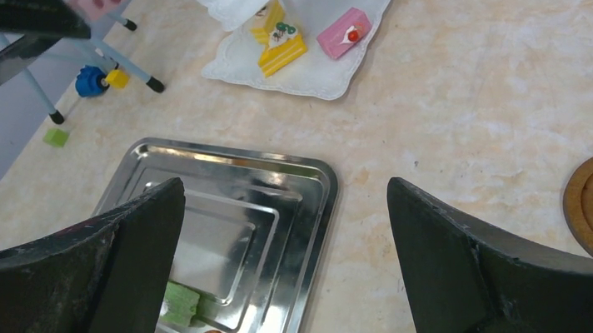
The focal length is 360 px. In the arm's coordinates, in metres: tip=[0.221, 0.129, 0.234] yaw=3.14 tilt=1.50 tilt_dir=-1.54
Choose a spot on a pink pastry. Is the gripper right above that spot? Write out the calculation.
Pink pastry: at (347, 31)
Spot straight below the gripper: (387, 295)
Error right in the image ≈ 0.004 m
Error up in the image ≈ 0.305 m
Image right, in the arm's axes = (cos(yaw), sin(yaw)) = (cos(3.14), sin(3.14)) = (-1.000, 0.002)
Image up, in the arm's axes = (-sin(yaw), cos(yaw)) = (-0.002, -1.000)
Move = error right × image right + error up × image up = 0.004 × (-1.000, 0.002) + 0.305 × (-0.002, -1.000) = (-0.005, -0.305) m
New position = tip + move = (0.221, 0.129) + (-0.005, -0.305) = (0.216, -0.176) m
Distance to move = √((-0.005)² + (-0.305)²) = 0.305 m
Lined up (within 0.02 m)? 0.305 ≥ 0.02, so no
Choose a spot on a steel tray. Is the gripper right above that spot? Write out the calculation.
Steel tray: at (261, 195)
Spot straight below the gripper: (387, 295)
Error right in the image ≈ -0.128 m
Error up in the image ≈ 0.120 m
Image right, in the arm's axes = (cos(yaw), sin(yaw)) = (cos(3.14), sin(3.14)) = (-1.000, 0.002)
Image up, in the arm's axes = (-sin(yaw), cos(yaw)) = (-0.002, -1.000)
Move = error right × image right + error up × image up = -0.128 × (-1.000, 0.002) + 0.120 × (-0.002, -1.000) = (0.128, -0.120) m
New position = tip + move = (0.221, 0.129) + (0.128, -0.120) = (0.349, 0.009) m
Distance to move = √(0.128² + (-0.120)²) = 0.175 m
Lined up (within 0.02 m)? 0.175 ≥ 0.02, so no
